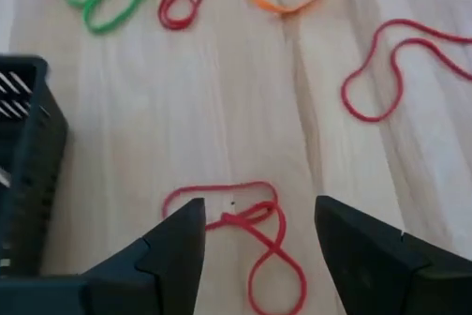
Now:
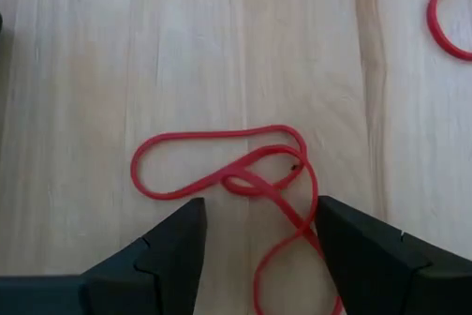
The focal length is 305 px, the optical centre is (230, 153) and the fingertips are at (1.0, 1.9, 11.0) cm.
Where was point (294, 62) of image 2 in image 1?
[259, 135]
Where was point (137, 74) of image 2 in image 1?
[156, 151]
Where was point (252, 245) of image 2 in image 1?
[241, 263]
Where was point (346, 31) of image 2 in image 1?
[291, 110]
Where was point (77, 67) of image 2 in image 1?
[117, 151]
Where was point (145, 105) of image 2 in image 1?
[164, 172]
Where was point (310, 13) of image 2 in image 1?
[266, 102]
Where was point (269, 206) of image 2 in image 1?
[252, 236]
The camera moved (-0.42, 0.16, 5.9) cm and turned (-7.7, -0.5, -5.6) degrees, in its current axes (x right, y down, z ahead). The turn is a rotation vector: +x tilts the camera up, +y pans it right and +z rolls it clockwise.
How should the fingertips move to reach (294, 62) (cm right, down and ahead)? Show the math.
Same point in image 1: (259, 135)
Lens distortion: small
Without the rotation = (259, 135) rotated by (7.7, 0.5, 5.6) degrees = (266, 96)
Shift in y = 96 − 62 = 34 px
Pixels from centre = 96 − 153 = -57 px
Depth = (focal length × move down − pixels from centre × move ahead) ÷ shift = (305 × 0.16 − (-57) × 5.9) ÷ 34 = (48.8 − (-336.3)) ÷ 34 = 385.1 ÷ 34 = 11.3 cm
Right of the camera = (x − centre x) × depth ÷ focal length = (294 − 230) × 11.3 ÷ 305 = 2.4 cm
Down from the camera = (y − centre y) × depth ÷ focal length = (62 − 153) × 11.3 ÷ 305 = -3.4 cm
Offset = (right, down, depth) − fingertips = (2.4, -3.4, 11.3) − (1.0, 1.9, 11.0) = (1.4, -5.3, 0.3) cm
Would the fingertips close on that exact spot? no
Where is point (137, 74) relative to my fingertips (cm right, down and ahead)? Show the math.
Same point in image 1: (156, 151)
Lens distortion: small
Without the rotation = (156, 151) rotated by (7.7, 0.5, 5.6) degrees = (161, 103)
Shift in y = 103 − 74 = 29 px
Pixels from centre = 103 − 153 = -50 px
Depth = (focal length × move down − pixels from centre × move ahead) ÷ shift = (305 × 0.16 − (-50) × 5.9) ÷ 29 = (48.8 − (-295)) ÷ 29 = 343.8 ÷ 29 = 11.9 cm
Right of the camera = (x − centre x) × depth ÷ focal length = (137 − 230) × 11.9 ÷ 305 = -3.6 cm
Down from the camera = (y − centre y) × depth ÷ focal length = (74 − 153) × 11.9 ÷ 305 = -3.1 cm
Offset = (right, down, depth) − fingertips = (-3.6, -3.1, 11.9) − (1.0, 1.9, 11.0) = (-4.6, -5.0, 0.9) cm
Would the fingertips close on that exact spot? no
